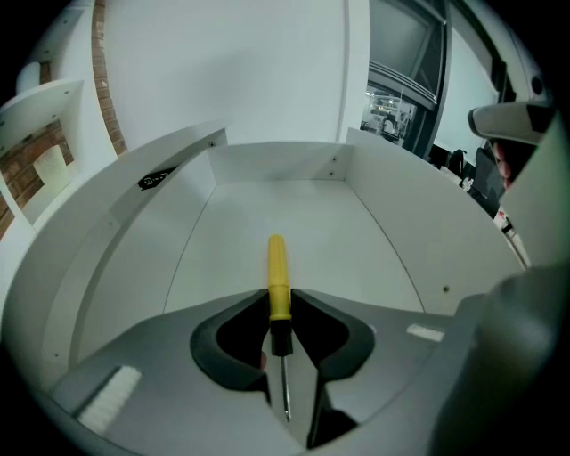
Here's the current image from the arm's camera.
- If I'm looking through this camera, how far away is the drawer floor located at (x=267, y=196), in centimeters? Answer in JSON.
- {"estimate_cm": 23.8}
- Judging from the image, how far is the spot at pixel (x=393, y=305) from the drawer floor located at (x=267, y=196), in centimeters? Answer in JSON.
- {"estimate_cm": 24.2}
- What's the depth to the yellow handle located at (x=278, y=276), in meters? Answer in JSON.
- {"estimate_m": 0.117}
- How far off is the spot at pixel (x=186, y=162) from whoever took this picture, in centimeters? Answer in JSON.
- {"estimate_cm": 17.5}
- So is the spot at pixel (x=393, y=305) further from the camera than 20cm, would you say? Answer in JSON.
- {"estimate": false}
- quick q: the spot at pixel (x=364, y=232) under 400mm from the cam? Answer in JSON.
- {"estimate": true}
